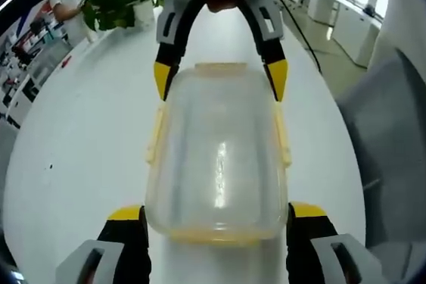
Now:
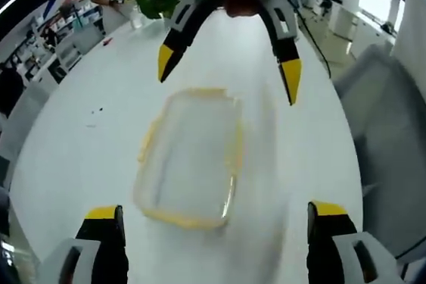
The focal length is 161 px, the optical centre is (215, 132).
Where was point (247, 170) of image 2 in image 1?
[215, 270]
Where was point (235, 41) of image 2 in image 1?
[198, 47]
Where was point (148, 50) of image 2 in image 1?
[96, 74]
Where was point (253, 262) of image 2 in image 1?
out of view
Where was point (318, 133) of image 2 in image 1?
[318, 197]
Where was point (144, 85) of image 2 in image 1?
[86, 132]
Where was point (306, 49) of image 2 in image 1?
[295, 48]
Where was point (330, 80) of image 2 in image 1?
[331, 95]
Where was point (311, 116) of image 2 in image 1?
[309, 169]
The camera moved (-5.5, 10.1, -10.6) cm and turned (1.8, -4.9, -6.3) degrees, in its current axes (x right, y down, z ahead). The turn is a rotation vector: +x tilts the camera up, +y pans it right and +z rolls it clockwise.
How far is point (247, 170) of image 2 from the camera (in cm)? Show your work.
Same point in image 1: (215, 270)
Lens distortion: too large to triangulate
Estimated depth ≈ 23.2 cm
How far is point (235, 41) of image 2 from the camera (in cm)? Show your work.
Same point in image 1: (198, 47)
Lens distortion: too large to triangulate
Estimated depth ≈ 46.3 cm
